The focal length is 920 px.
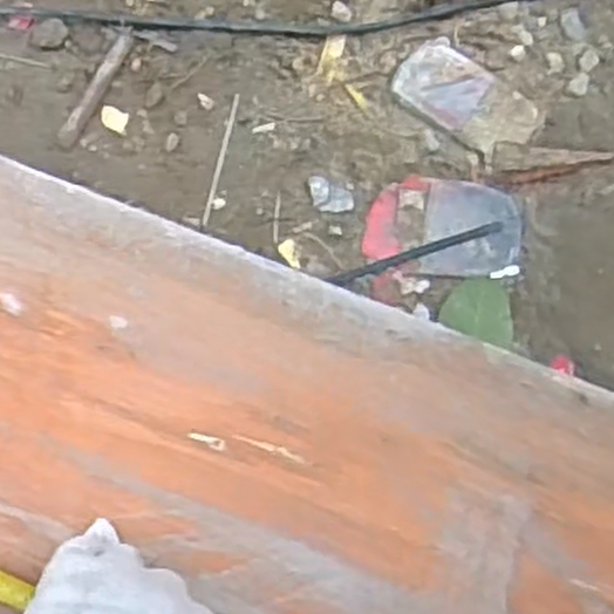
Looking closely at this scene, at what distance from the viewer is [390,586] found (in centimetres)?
62.2

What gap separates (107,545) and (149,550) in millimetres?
51

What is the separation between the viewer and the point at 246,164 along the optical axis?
722 millimetres

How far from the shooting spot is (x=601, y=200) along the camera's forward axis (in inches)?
27.88

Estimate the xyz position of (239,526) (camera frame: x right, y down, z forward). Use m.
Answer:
(-0.046, 0.148, 0.628)

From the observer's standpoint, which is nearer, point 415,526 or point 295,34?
point 415,526

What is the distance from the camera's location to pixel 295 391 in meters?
0.65

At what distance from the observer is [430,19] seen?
0.74 meters

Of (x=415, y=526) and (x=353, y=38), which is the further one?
(x=353, y=38)

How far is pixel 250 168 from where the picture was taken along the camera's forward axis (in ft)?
2.37

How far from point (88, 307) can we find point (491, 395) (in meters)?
0.29

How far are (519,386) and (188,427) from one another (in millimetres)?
231

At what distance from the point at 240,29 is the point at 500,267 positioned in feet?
0.93

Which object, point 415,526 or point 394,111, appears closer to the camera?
point 415,526

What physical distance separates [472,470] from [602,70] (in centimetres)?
34.8

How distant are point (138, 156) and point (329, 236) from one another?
164 millimetres

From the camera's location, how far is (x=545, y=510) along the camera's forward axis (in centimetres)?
63.2

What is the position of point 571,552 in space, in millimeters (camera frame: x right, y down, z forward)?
(174, 162, 629)

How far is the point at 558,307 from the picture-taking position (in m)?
0.71

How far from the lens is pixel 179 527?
624 mm

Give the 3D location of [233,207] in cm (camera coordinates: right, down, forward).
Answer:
(-5.8, -7.8, 71.6)
